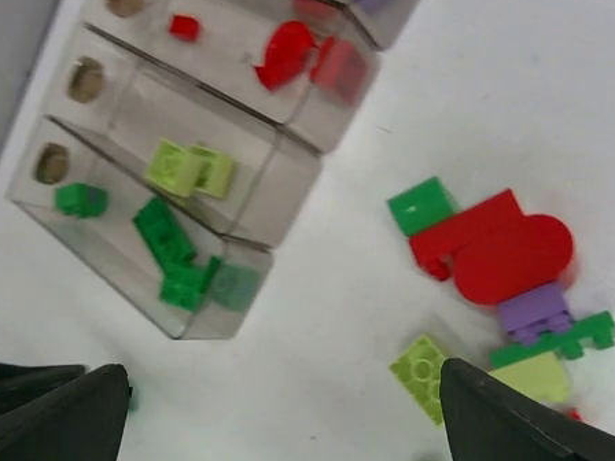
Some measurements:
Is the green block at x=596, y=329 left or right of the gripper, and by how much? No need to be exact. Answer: About 15 cm right.
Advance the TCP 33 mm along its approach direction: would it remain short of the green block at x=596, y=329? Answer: yes
